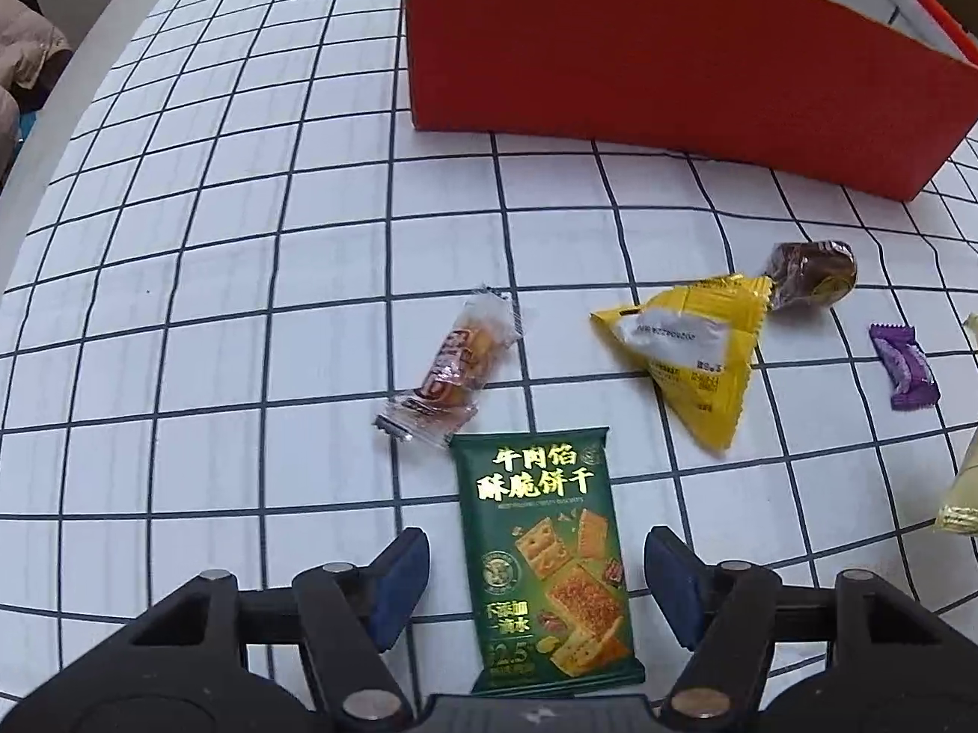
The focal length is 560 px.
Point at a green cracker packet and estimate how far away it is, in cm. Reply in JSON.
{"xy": [536, 503], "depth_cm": 17.1}
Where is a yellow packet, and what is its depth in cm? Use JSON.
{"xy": [694, 337], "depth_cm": 18.0}
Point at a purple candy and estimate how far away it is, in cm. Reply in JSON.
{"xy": [915, 388], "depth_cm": 21.1}
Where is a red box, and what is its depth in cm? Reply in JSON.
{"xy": [545, 34], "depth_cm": 19.0}
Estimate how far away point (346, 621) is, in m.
0.080
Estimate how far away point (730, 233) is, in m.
0.237
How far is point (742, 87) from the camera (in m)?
0.209
